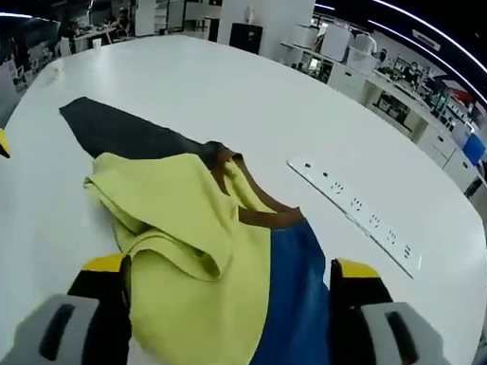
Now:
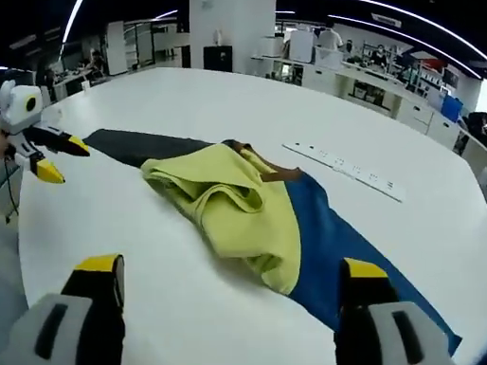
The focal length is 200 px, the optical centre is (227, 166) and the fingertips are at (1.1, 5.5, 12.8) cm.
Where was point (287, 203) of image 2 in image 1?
[264, 268]
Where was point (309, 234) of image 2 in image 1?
[281, 326]
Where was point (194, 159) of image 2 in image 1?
[146, 173]
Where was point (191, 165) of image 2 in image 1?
[138, 183]
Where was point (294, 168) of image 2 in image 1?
[293, 206]
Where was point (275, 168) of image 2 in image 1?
[266, 201]
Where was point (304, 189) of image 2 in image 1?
[296, 246]
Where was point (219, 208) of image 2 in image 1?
[154, 265]
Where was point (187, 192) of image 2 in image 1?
[123, 223]
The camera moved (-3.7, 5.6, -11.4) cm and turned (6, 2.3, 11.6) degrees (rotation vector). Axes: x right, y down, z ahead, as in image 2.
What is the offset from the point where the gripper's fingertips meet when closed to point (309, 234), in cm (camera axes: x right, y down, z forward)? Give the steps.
Match in image 1: (281, 326)
Lens distortion: too large to triangulate
Estimated depth ≈ 23.5 cm
Right of the camera ≈ 10.6 cm
Down from the camera ≈ 8.9 cm
Offset = (right, down, depth) - fingertips = (10.6, 8.9, 23.5) - (1.1, 5.5, 12.8) = (9.5, 3.4, 10.7) cm
Would closing now pinch that exact spot? no
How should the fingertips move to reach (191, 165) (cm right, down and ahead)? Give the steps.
Match in image 1: (138, 183)
Lens distortion: small
Corrected for the turn = (138, 183) rotated by (-6, -2.3, -11.6) degrees = (134, 224)
Disparity in y = 224 - 165 = 59 px
Pixels from centre = 224 - 166 = 58 px
Depth = (focal length · move down - pixels from centre · move ahead) / disparity = (200 · 5.6 - 58 · (-11.4)) / 59 = (1120 - (-661.2)) / 59 = 1781.2 / 59 = 30.2 cm
Right of the camera = (x - centre x) · depth / focal length = (191 - 227) · 30.2 / 200 = -5.4 cm
Down from the camera = (y - centre y) · depth / focal length = (165 - 166) · 30.2 / 200 = -0.2 cm
Offset = (right, down, depth) - fingertips = (-5.4, -0.2, 30.2) - (1.1, 5.5, 12.8) = (-6.5, -5.7, 17.4) cm
Would closing now pinch that exact spot? no
